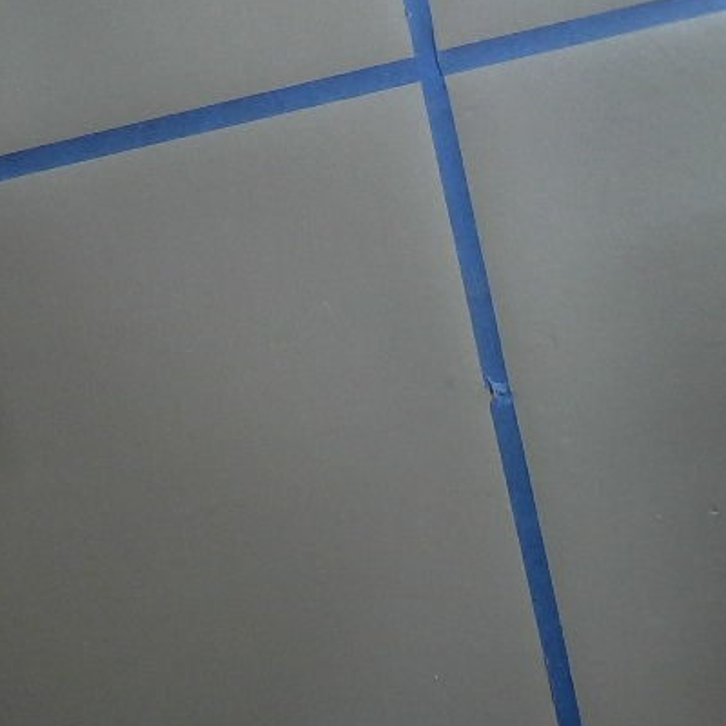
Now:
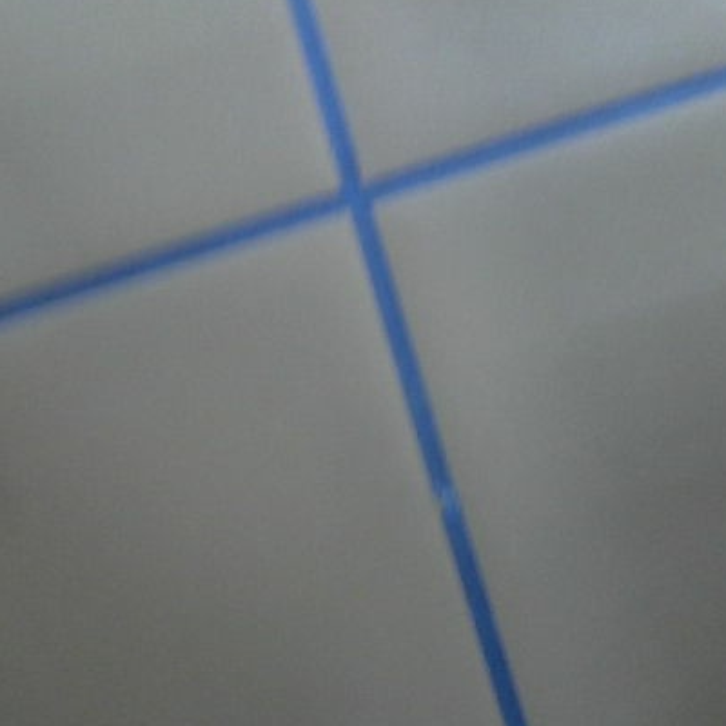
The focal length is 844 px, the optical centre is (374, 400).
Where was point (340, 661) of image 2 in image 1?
[375, 549]
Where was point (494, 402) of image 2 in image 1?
[556, 291]
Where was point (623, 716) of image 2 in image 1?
[660, 624]
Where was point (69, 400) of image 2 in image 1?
[112, 258]
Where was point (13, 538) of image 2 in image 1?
[44, 398]
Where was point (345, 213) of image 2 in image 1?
[416, 78]
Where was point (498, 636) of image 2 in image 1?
[539, 534]
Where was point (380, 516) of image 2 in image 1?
[427, 402]
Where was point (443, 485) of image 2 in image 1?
[496, 375]
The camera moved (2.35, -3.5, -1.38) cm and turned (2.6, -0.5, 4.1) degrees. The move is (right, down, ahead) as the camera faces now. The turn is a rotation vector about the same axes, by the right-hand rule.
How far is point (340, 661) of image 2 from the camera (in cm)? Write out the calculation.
Same point in image 1: (375, 549)
Lens distortion: small
With the camera's turn undone = (375, 549) rotated by (-2.6, 0.5, -4.1) degrees = (395, 588)
Shift in y = 588 - 661 = -73 px
Pixels from centre = 588 - 400 = 188 px
Depth = (focal length * move down - pixels from centre * move ahead) / shift = (844 * (-3.5) - 188 * (-1.38)) / (-73) = (-2954 - (-259.44)) / (-73) = -2694.56 / (-73) = 36.9 cm
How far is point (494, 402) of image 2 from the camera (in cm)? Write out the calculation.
Same point in image 1: (556, 291)
Lens distortion: small
With the camera's turn undone = (556, 291) rotated by (-2.6, 0.5, -4.1) degrees = (556, 317)
Shift in y = 317 - 402 = -85 px
Pixels from centre = 317 - 400 = -83 px
Depth = (focal length * move down - pixels from centre * move ahead) / shift = (844 * (-3.5) - (-83) * (-1.38)) / (-85) = (-2954 - 114.54) / (-85) = -3068.54 / (-85) = 36.1 cm
